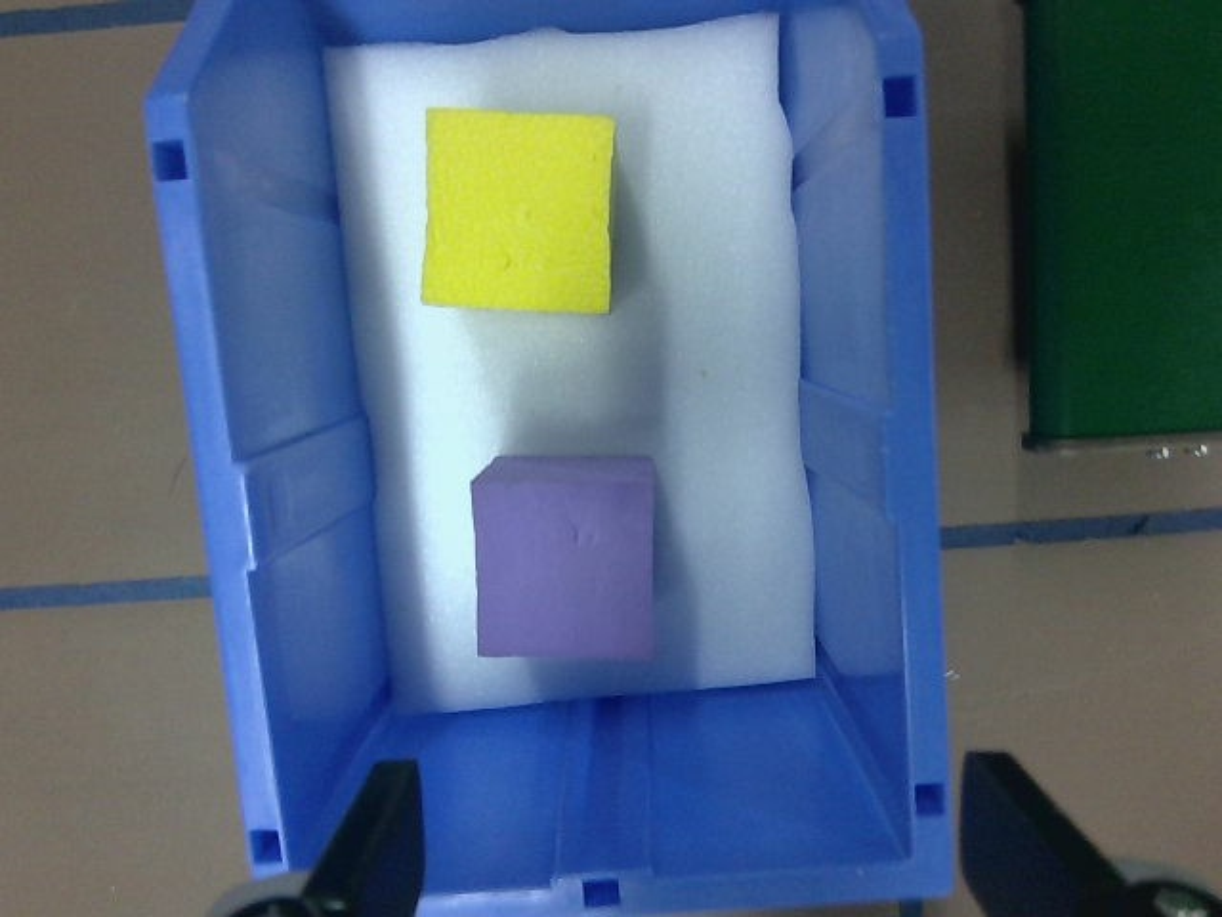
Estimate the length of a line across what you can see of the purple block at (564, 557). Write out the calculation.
True size ≈ 5.7 cm
Endpoints: (477, 557), (654, 559)
Apparent size = √((654 − 477)² + (559 − 557)²) = 177 px
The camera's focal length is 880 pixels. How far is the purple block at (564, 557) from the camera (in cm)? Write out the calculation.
Distance = focal length × true size / apparent size = 880 × 5.7 / 177 = 28.3 cm
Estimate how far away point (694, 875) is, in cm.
25.3
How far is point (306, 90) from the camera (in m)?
0.311
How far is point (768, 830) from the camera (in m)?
0.271
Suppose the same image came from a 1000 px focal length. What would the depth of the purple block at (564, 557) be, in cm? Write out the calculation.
Distance = focal length × true size / apparent size = 1000 × 5.7 / 177 = 32.2 cm
